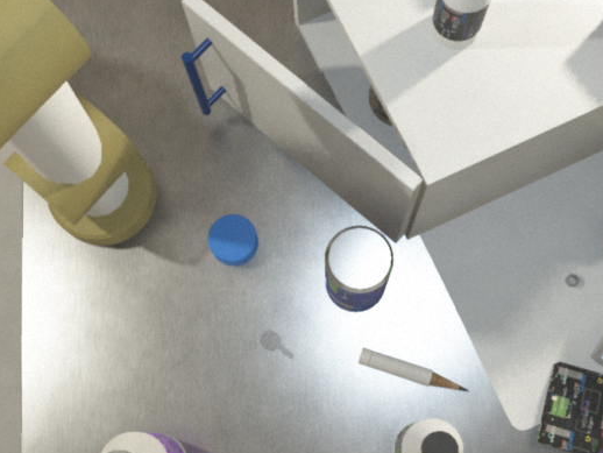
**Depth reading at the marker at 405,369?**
0.828 meters

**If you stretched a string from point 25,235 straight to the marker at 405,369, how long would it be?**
0.448 meters

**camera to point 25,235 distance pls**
0.902 meters

